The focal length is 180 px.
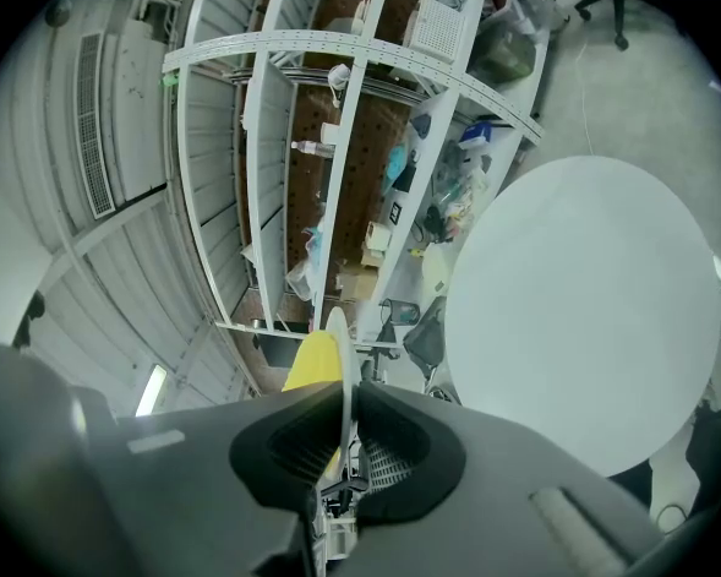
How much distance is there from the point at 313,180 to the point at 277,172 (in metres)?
0.306

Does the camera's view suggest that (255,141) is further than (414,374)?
No

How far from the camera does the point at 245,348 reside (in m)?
2.901

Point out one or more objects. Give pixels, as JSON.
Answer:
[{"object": "plate", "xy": [342, 348]}]

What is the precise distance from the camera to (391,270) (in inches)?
45.45

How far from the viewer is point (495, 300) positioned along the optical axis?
1.023 feet

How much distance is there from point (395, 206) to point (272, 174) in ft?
2.665

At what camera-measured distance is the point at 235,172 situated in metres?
1.136

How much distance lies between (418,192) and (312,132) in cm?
91.7

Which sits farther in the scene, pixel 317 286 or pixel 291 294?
pixel 291 294

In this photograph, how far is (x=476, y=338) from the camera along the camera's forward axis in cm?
34.3

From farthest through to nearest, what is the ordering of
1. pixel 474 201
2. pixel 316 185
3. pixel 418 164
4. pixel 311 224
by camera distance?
pixel 311 224 > pixel 316 185 > pixel 474 201 > pixel 418 164

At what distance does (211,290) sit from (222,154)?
1.745 meters

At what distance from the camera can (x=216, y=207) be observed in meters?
1.038

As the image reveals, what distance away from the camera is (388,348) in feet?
7.058

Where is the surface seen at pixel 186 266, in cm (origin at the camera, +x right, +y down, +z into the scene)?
(-185.8, -24.8, 154.1)

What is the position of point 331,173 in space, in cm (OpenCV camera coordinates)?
(-13.3, -53.5, 78.1)

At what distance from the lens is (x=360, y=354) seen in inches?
104.57
